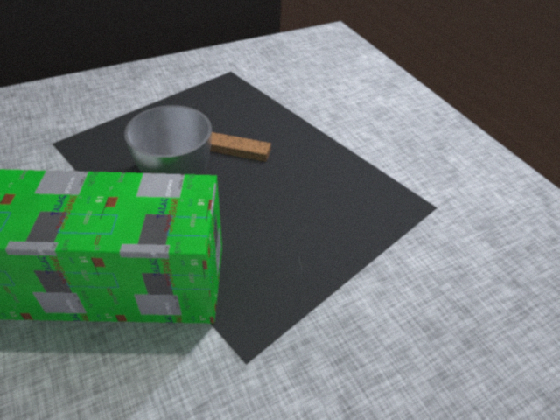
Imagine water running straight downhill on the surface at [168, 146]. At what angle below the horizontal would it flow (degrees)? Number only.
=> 72
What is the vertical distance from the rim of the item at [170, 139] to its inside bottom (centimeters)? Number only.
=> 6.1
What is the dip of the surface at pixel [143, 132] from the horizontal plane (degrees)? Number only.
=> 81
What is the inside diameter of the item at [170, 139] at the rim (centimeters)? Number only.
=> 8.2
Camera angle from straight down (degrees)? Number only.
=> 43
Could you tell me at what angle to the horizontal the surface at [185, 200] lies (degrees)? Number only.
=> 0
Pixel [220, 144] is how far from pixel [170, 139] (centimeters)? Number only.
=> 6.0
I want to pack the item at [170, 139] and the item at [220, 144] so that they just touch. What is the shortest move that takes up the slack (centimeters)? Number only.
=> 2.3
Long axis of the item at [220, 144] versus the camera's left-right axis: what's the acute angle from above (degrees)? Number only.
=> 13
